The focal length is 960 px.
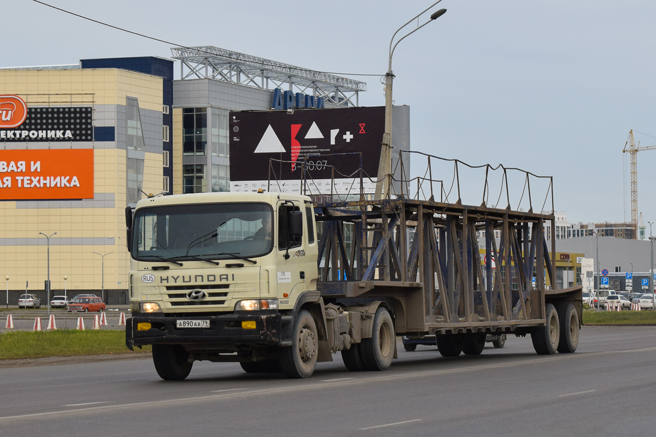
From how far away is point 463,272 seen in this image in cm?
2028

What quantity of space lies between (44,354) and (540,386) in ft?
45.9

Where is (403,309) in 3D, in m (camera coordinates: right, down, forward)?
(1.43, 1.73, 18.30)

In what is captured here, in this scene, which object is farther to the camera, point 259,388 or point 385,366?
point 385,366

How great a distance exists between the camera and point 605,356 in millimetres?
21375

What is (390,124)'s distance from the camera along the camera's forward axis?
82.0ft

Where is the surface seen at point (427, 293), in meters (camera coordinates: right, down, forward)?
(1.98, 1.50, 19.25)

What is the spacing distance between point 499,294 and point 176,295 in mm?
9375

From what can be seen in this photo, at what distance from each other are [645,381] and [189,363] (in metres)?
7.30

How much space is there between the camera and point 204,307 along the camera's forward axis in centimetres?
1447

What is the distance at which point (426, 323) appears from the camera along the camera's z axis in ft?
60.4

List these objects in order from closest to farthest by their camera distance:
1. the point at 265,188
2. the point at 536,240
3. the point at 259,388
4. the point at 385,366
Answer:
1. the point at 259,388
2. the point at 385,366
3. the point at 536,240
4. the point at 265,188

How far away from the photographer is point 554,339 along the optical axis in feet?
76.9

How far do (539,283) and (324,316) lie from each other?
868 cm

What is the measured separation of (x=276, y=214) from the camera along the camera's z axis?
14.8m

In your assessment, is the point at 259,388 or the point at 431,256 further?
the point at 431,256

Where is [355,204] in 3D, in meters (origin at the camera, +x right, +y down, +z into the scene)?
(0.53, -0.27, 18.52)

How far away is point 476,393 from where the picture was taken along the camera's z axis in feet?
42.5

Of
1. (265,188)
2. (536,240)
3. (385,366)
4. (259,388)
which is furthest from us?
(265,188)

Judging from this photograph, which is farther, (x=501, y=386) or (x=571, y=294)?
(x=571, y=294)

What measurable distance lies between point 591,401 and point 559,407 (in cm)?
85

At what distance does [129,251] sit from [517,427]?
24.5 feet

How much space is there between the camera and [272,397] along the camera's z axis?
40.2ft
